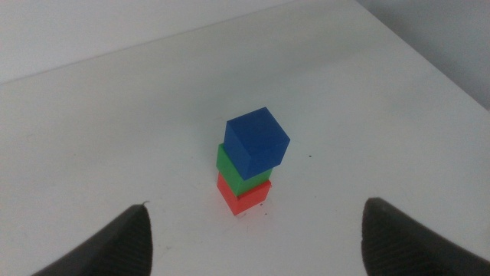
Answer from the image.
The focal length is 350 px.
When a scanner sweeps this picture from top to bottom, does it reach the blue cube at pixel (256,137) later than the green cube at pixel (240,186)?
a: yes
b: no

b

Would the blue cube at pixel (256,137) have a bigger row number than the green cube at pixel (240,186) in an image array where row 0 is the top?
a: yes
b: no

b

